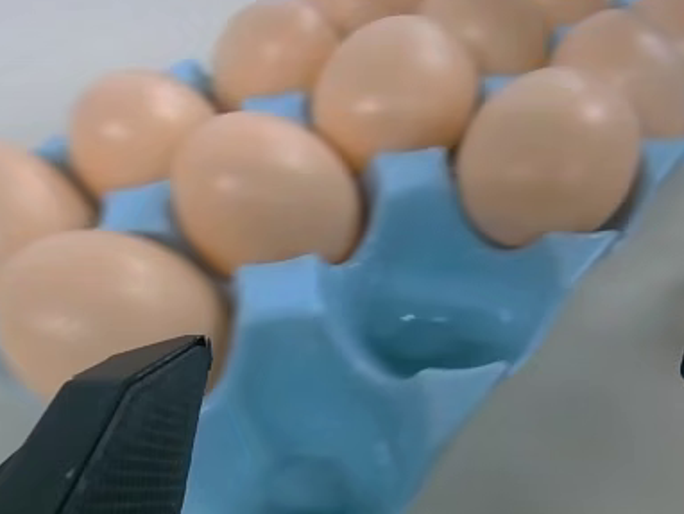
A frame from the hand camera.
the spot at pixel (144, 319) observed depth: 0.12 metres
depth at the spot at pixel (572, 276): 0.13 metres
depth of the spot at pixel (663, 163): 0.15 metres
